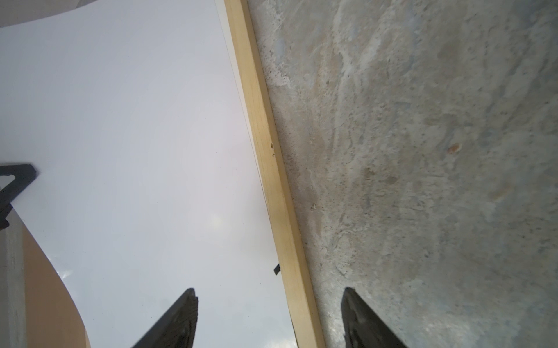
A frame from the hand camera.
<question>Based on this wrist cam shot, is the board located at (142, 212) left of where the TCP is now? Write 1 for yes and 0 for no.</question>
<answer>1</answer>
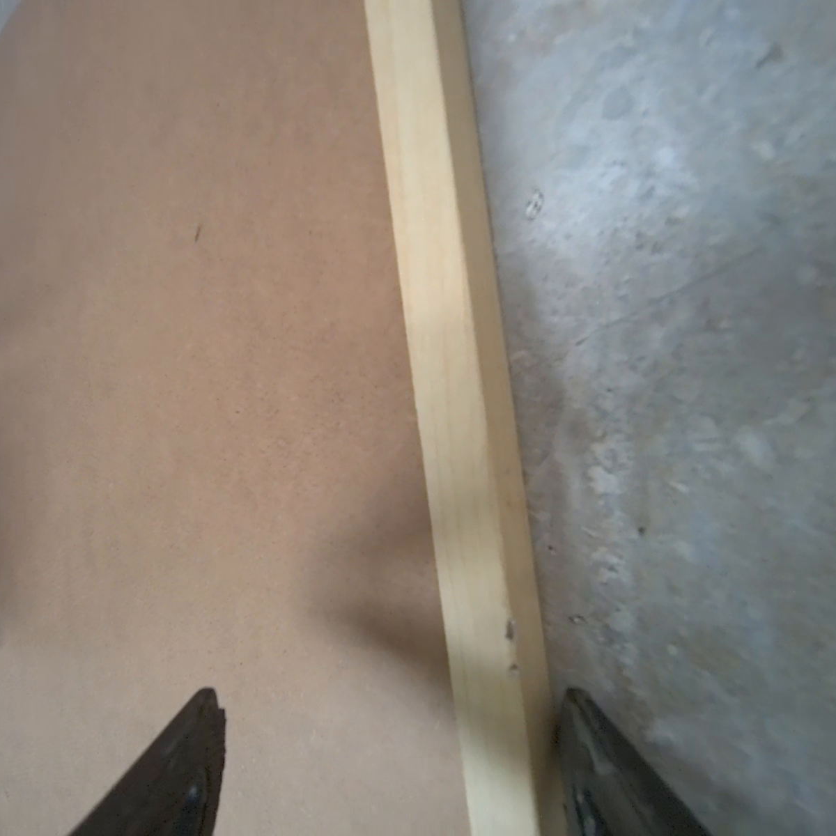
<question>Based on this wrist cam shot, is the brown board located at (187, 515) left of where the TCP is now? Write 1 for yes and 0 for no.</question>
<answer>1</answer>
